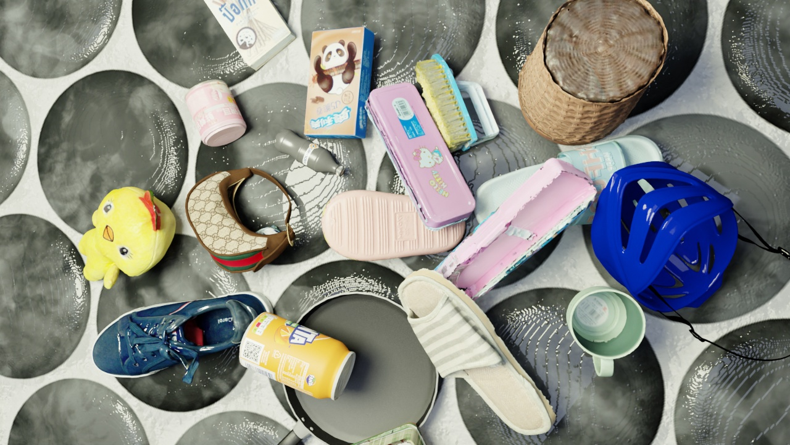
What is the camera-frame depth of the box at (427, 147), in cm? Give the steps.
Edge pixels: (383, 86), (455, 223)
Actual span parallel to the image plane ≈ 20.7 cm
Span in pixels = √((455 - 383)² + (223 - 86)²) = 155 px
Focal length ≈ 570 px
Distance from the camera = focal length × actual span / span in pixels = 570 × 20.7 / 155 = 76.1 cm
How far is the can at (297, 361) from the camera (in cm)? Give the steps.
Edge pixels: (243, 334), (349, 378)
Actual span parallel to the image plane ≈ 15.5 cm
Span in pixels = √((349 - 243)² + (378 - 334)²) = 115 px
Distance from the camera = focal length × actual span / span in pixels = 570 × 15.5 / 115 = 76.8 cm
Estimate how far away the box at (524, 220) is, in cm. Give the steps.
Edge pixels: (456, 287), (581, 170)
Actual span parallel to the image plane ≈ 20.9 cm
Span in pixels = √((581 - 456)² + (287 - 170)²) = 171 px
Distance from the camera = focal length × actual span / span in pixels = 570 × 20.9 / 171 = 69.7 cm
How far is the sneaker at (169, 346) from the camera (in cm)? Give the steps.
Edge pixels: (98, 336), (272, 311)
Actual span parallel to the image plane ≈ 25.2 cm
Span in pixels = √((272 - 98)² + (336 - 311)²) = 176 px
Distance from the camera = focal length × actual span / span in pixels = 570 × 25.2 / 176 = 81.6 cm
